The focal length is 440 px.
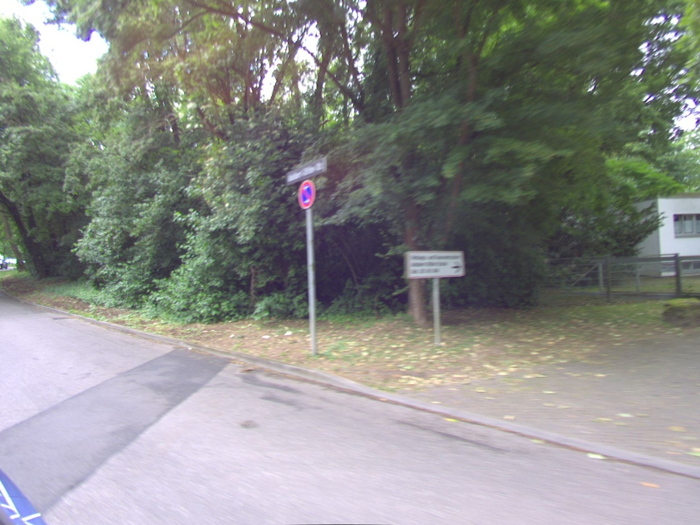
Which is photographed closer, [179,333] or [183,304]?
[179,333]

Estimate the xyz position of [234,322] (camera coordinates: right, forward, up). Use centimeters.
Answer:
(-274, 1027, -138)

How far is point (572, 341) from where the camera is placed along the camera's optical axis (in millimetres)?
7625

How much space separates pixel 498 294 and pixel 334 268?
4611 mm

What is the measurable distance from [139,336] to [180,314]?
8.22 feet

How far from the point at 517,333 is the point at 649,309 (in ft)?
15.4

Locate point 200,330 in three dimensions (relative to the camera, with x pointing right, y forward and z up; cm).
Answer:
(-333, 967, -146)

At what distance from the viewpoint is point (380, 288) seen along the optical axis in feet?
36.1

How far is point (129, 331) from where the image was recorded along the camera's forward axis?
1005 centimetres

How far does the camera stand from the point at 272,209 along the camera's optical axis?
30.1 feet

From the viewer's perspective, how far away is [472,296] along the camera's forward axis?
36.0 feet

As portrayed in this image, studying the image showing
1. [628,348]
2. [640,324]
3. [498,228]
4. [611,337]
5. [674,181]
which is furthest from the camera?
[674,181]

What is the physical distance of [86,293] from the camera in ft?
58.7

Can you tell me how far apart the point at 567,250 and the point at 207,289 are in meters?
15.9

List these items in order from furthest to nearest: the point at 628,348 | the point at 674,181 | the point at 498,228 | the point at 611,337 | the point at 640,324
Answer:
1. the point at 674,181
2. the point at 498,228
3. the point at 640,324
4. the point at 611,337
5. the point at 628,348

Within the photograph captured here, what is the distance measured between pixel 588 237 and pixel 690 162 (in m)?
48.7

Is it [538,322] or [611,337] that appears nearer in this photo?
[611,337]

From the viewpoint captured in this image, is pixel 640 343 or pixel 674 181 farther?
pixel 674 181

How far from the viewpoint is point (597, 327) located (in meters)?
8.87

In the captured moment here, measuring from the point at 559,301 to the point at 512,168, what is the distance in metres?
7.99

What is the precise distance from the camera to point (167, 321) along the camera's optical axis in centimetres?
1131

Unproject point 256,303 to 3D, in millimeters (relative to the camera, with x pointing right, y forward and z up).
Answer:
(-2335, 10830, -997)

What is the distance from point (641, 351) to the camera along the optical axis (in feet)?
22.7
